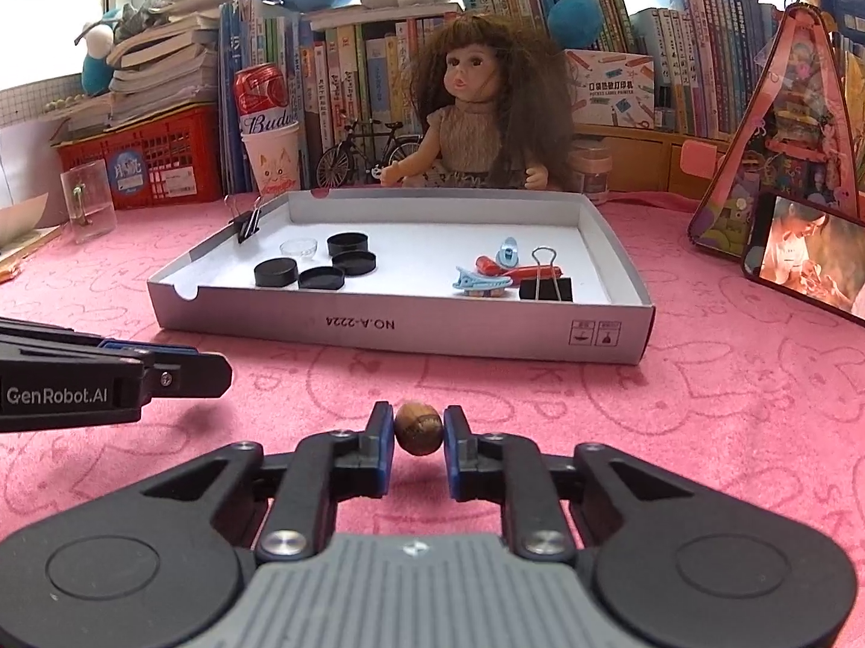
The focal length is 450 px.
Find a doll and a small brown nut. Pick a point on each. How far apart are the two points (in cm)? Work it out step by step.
Doll: pixel (490, 81), depth ~ 42.0 cm
Small brown nut: pixel (417, 421), depth ~ 12.9 cm
Gap across the image ~ 27.6 cm
Depth gap = 42.0 - 12.9 = 29.1 cm
Straight-line distance = sqrt(gap across the image**2 + depth gap**2) = sqrt(27.6**2 + 29.1**2) = 40.1 cm
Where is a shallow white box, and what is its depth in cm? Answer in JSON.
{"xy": [407, 306], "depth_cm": 22.3}
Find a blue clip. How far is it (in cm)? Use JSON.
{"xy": [504, 258], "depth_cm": 32.3}
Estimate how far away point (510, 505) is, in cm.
6.8
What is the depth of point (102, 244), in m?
0.467
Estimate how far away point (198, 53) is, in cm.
51.2
